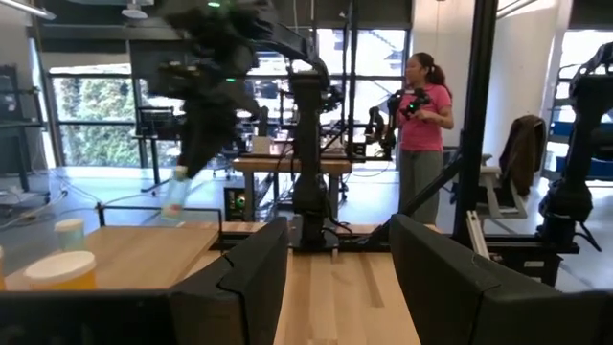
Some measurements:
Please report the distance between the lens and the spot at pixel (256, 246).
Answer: 0.079 meters
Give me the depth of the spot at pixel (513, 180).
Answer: 2.250 meters
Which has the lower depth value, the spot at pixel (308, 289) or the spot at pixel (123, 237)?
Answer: the spot at pixel (123, 237)
